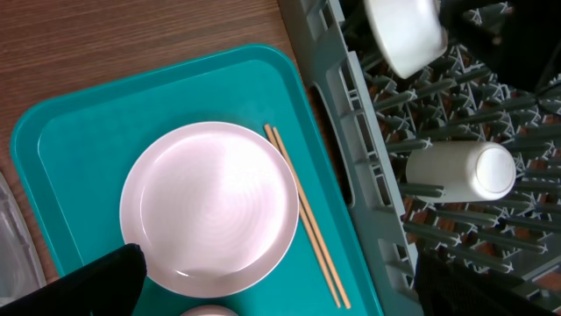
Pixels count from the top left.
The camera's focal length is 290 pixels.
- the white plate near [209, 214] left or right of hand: Left
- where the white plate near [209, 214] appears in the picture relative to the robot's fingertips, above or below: Above
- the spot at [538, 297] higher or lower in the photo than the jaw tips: Lower
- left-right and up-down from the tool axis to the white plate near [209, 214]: Left by 8.0 cm, down by 12.4 cm
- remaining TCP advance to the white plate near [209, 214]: 18.8 cm
